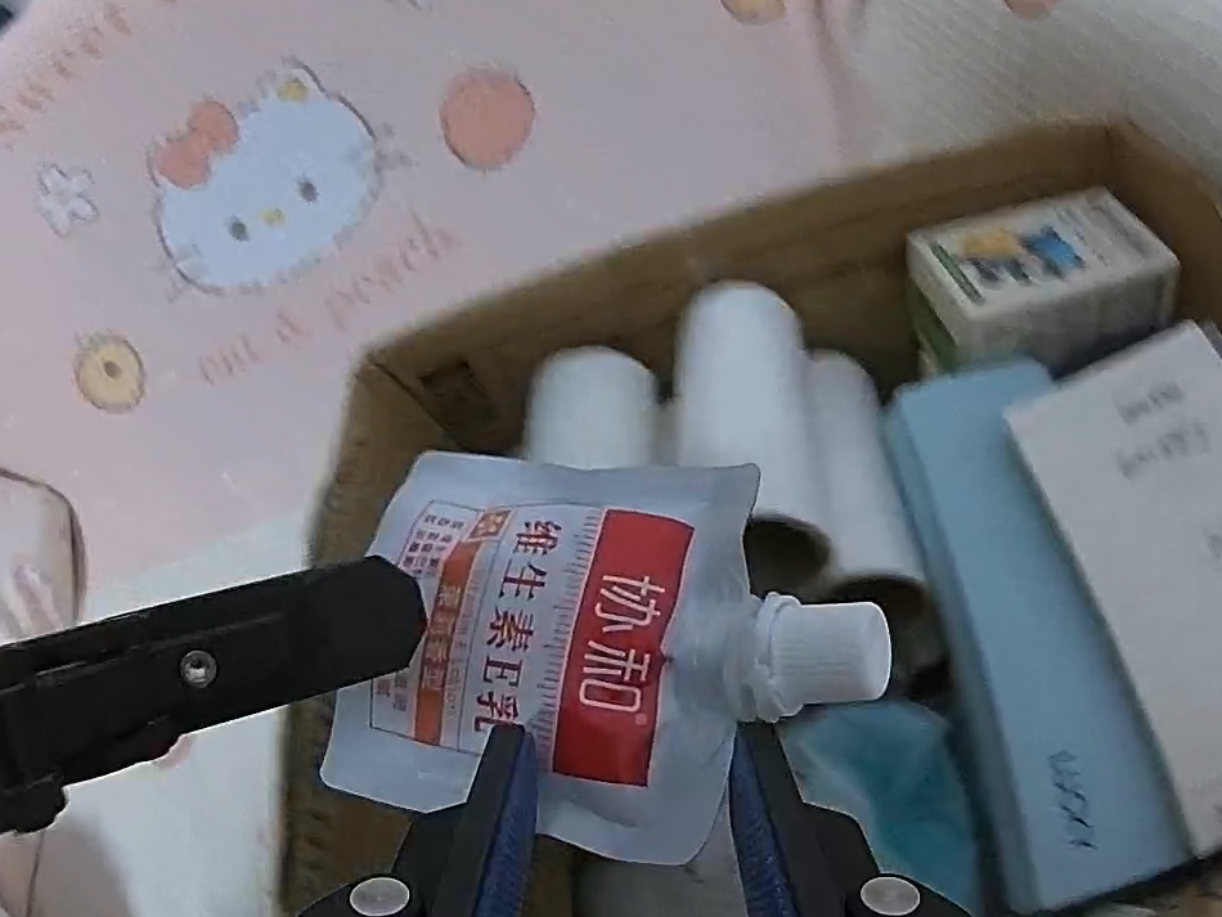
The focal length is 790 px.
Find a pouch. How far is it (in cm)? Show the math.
Location: (546, 648)
Endpoints: (575, 846), (661, 467)
Span in the image = sqrt((661 - 575)^2 + (846 - 467)^2) = 389 px
Physical span: about 7.0 cm
Depth = focal length * physical span / span in the image = 790 * 7.0 / 389 = 14.2 cm
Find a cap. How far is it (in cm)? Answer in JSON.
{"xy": [822, 655], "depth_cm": 13.5}
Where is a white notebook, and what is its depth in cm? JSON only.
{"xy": [1214, 597], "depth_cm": 15.3}
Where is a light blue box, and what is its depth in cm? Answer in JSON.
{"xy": [996, 623], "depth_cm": 18.6}
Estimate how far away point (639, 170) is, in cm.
49.9
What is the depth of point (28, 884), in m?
0.419
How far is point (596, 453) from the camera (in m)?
0.238
